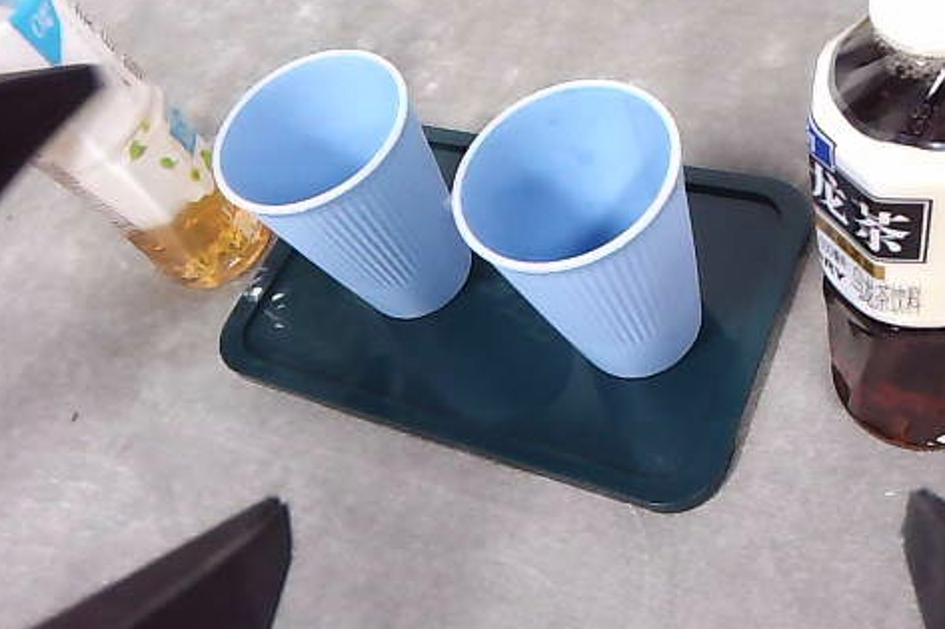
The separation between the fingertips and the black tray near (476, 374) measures 28.9 centimeters.
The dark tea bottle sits 13.1 centimeters from the gripper's fingertips.
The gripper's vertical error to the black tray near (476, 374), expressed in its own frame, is 10.4 centimeters down.
